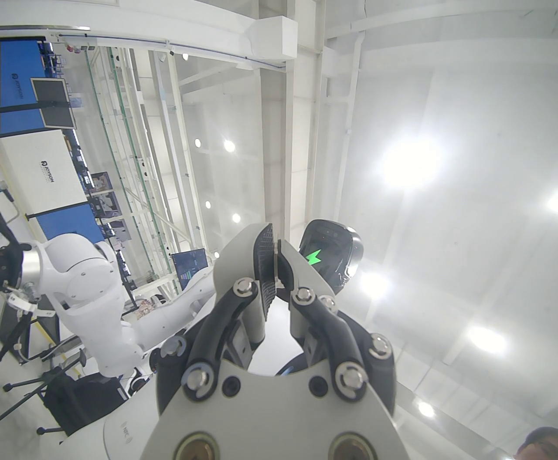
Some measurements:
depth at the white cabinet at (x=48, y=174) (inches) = 113.9
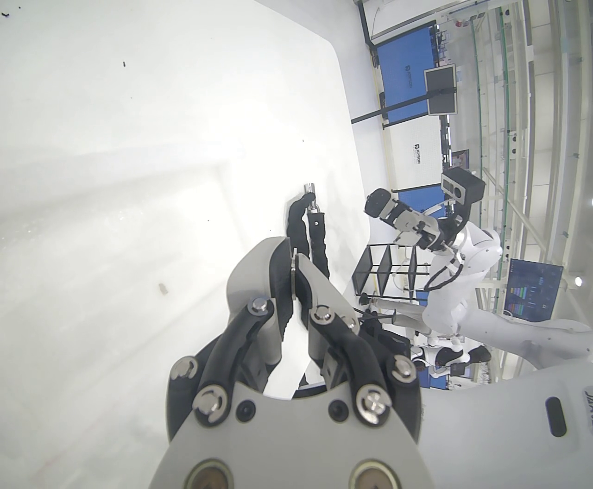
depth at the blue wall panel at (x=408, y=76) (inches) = 128.5
